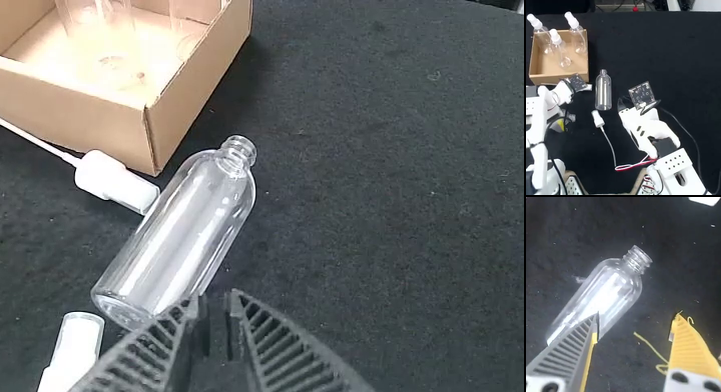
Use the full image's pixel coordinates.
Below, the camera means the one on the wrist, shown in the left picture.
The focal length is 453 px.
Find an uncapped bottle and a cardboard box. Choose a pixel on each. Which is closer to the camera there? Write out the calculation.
Uncapped bottle: pixel (178, 240), depth ~ 19.4 cm
Cardboard box: pixel (78, 116), depth ~ 23.6 cm
Compare the depths: 19.4 < 23.6
Answer: uncapped bottle
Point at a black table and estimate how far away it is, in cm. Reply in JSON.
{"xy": [410, 199], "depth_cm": 24.8}
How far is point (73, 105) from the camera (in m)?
0.232
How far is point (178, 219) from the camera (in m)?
0.199
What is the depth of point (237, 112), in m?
0.278
